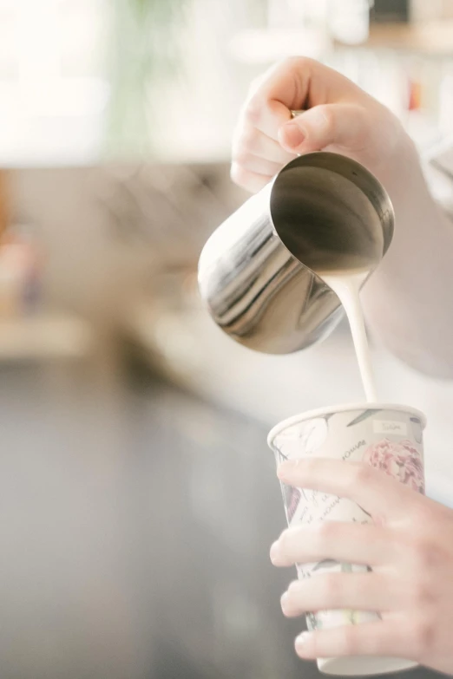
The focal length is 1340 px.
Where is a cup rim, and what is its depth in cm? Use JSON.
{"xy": [342, 410], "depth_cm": 67.4}
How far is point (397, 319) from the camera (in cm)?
97.8
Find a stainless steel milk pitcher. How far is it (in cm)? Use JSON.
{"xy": [294, 252], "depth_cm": 80.2}
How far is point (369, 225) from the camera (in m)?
0.785
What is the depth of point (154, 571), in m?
1.122
